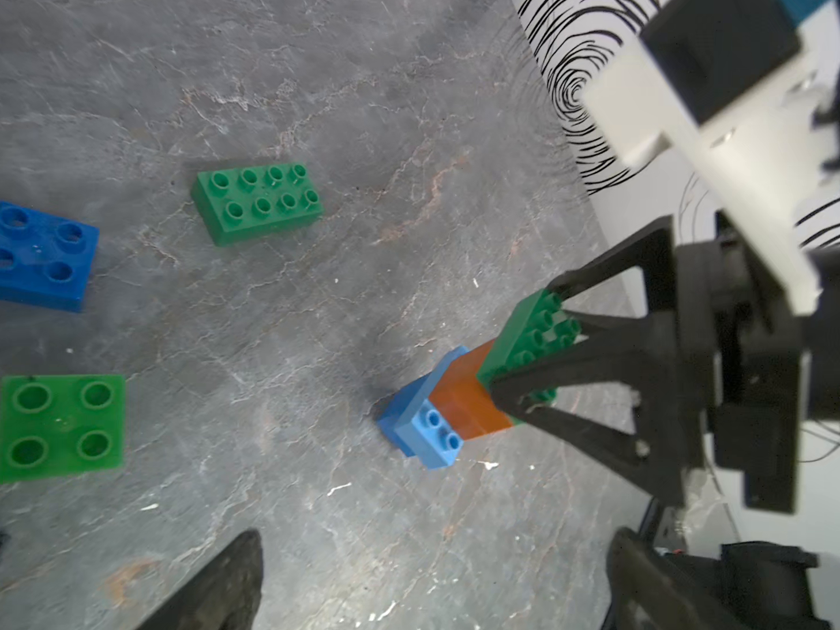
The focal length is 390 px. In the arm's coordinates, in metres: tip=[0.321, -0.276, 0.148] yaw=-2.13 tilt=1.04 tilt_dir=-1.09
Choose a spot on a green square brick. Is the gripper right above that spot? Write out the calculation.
Green square brick: pixel (62, 415)
Going straight down, the gripper lands at: (248, 516)
Error right in the picture ≈ -0.079 m
Error up in the picture ≈ 0.033 m
Picture right, in the arm's axes = (cos(yaw), sin(yaw)) = (cos(-2.13), sin(-2.13)) = (-0.531, -0.848)
Picture up, in the arm's axes = (-sin(yaw), cos(yaw)) = (0.848, -0.531)
Move = error right × picture right + error up × picture up = -0.079 × (-0.531, -0.848) + 0.033 × (0.848, -0.531) = (0.070, 0.049) m
New position = tip + move = (0.321, -0.276) + (0.070, 0.049) = (0.391, -0.227) m
Distance to move = √(0.070² + 0.049²) = 0.085 m
Lined up (within 0.02 m)? 0.085 ≥ 0.02, so no
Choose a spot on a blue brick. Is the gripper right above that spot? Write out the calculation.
Blue brick: pixel (34, 252)
Going straight down, the gripper lands at: (248, 516)
Error right in the picture ≈ -0.102 m
Error up in the picture ≈ 0.093 m
Picture right, in the arm's axes = (cos(yaw), sin(yaw)) = (cos(-2.13), sin(-2.13)) = (-0.531, -0.848)
Picture up, in the arm's axes = (-sin(yaw), cos(yaw)) = (0.848, -0.531)
Move = error right × picture right + error up × picture up = -0.102 × (-0.531, -0.848) + 0.093 × (0.848, -0.531) = (0.133, 0.037) m
New position = tip + move = (0.321, -0.276) + (0.133, 0.037) = (0.454, -0.239) m
Distance to move = √(0.133² + 0.037²) = 0.138 m
Lined up (within 0.02 m)? 0.138 ≥ 0.02, so no
